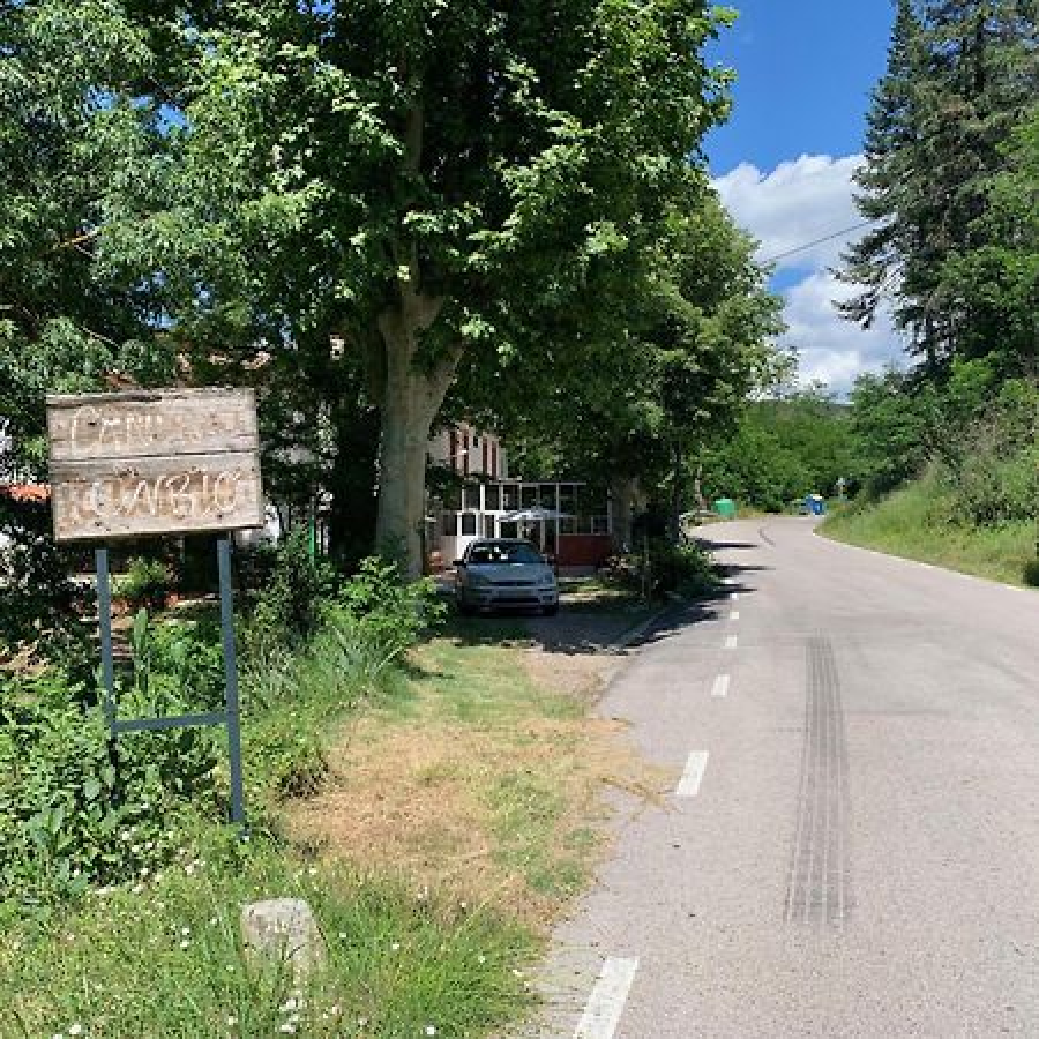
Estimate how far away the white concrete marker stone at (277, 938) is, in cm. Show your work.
Opposite edges: (243, 940), (323, 940)
Physical size ≈ 28.8 cm
Size in pixels = 323 - 243 = 80 px
Focal length ≈ 1140 px
Depth = focal length * physical size / size in pixels = 1140 * 28.8 / 80 = 410.4 cm
